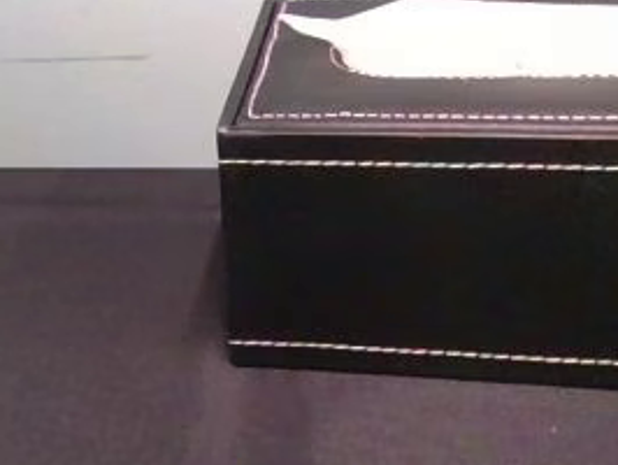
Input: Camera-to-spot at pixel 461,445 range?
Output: 30.6 cm
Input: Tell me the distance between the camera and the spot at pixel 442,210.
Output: 29.7 cm
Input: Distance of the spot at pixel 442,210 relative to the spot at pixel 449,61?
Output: 5.9 cm
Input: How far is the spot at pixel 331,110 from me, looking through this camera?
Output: 29.7 cm
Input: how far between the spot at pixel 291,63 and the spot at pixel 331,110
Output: 3.9 cm
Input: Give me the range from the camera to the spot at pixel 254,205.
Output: 30.0 cm
